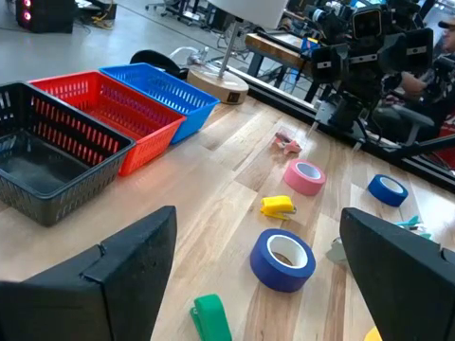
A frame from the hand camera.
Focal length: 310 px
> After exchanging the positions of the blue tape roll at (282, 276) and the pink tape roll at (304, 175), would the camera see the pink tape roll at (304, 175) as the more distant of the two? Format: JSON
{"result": "no"}
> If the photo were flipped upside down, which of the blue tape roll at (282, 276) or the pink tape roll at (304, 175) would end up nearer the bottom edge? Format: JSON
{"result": "the pink tape roll"}
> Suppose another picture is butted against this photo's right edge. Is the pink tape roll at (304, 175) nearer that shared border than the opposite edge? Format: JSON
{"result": "yes"}
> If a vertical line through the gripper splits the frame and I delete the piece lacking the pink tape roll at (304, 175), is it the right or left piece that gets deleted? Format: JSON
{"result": "left"}
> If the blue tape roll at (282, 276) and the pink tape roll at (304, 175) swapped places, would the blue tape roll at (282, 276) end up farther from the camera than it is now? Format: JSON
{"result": "yes"}
